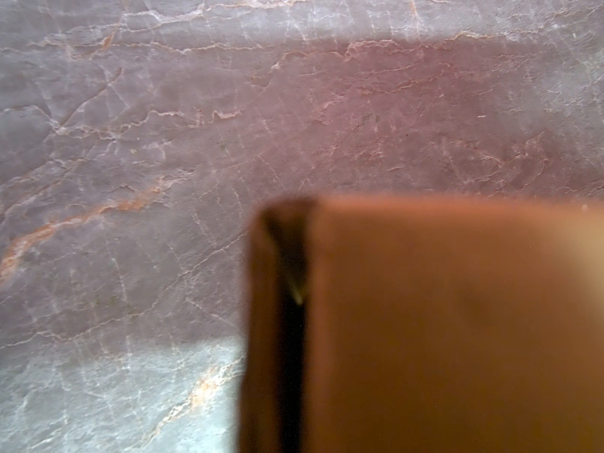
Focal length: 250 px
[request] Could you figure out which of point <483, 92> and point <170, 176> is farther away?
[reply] point <483, 92>
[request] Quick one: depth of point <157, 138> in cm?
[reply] 14.5
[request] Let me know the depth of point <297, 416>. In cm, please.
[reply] 6.7
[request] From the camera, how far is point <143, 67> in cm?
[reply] 14.8
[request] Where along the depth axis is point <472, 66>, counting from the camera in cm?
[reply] 17.8
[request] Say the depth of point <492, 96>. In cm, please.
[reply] 17.7
